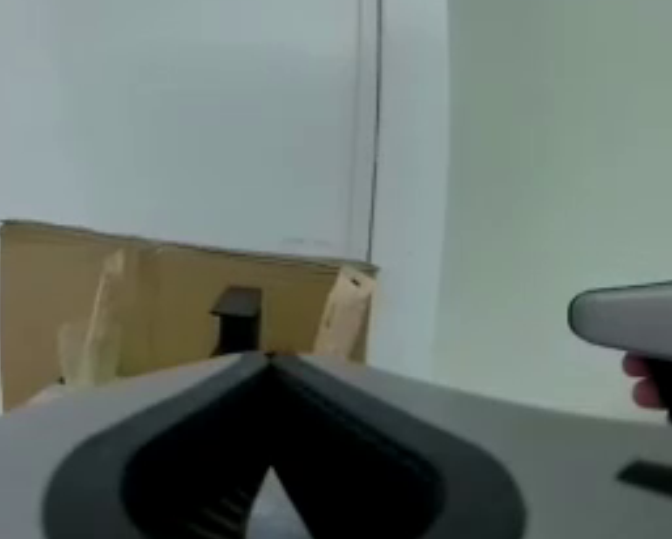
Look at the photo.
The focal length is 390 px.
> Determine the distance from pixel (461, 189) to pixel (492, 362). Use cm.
34.3
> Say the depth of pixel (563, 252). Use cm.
75.6
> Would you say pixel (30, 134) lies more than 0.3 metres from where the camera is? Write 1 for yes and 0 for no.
1
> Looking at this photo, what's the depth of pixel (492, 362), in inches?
31.0
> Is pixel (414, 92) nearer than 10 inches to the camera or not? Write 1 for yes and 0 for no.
0
